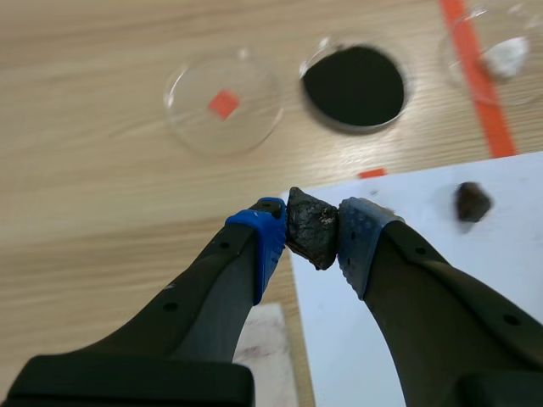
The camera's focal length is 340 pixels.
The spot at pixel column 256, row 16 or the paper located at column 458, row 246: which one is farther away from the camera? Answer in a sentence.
The spot at pixel column 256, row 16 is deeper.
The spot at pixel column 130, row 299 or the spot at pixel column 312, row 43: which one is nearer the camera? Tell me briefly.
Should be the spot at pixel column 130, row 299.
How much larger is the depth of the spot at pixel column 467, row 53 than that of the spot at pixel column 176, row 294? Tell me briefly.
Looks like 18.5 centimeters.
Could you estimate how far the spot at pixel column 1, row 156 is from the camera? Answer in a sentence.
The camera is 25.3 centimeters from the spot at pixel column 1, row 156.
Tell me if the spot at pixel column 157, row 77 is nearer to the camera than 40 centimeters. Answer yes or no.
Yes
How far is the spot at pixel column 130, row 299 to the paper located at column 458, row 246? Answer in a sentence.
It comes to 23.0 centimeters.
